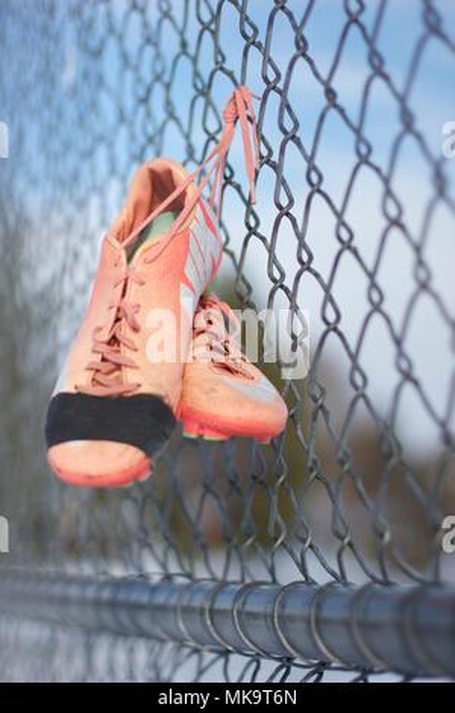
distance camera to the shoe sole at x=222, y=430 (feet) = 4.7
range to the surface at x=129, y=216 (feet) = 5.1
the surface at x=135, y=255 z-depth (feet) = 4.9
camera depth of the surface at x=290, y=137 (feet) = 4.9
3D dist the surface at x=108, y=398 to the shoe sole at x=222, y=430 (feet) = 0.3
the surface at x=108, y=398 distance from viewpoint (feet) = 4.7
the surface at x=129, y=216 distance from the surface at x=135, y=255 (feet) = 0.2
